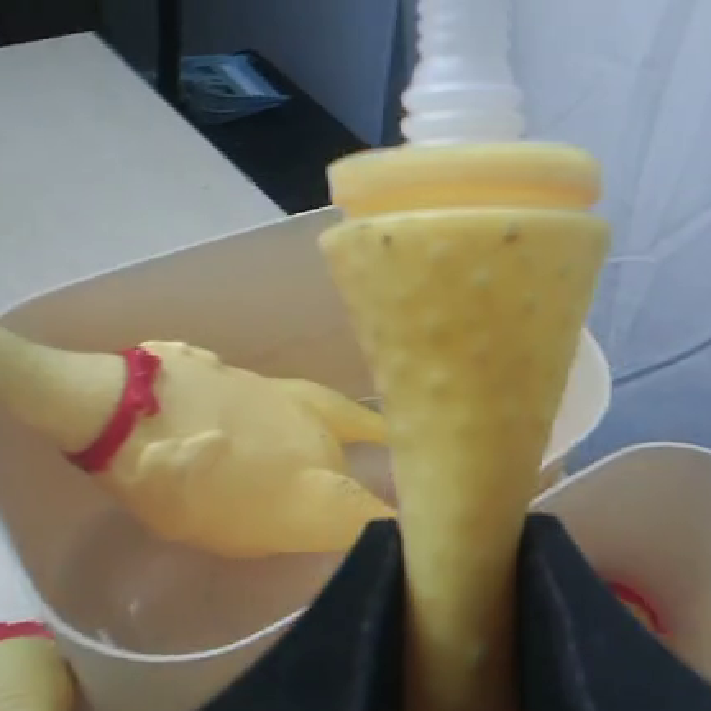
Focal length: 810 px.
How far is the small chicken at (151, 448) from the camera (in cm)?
33.1
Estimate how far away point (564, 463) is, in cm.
32.9
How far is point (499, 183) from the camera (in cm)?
9.2
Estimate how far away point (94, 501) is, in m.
0.391
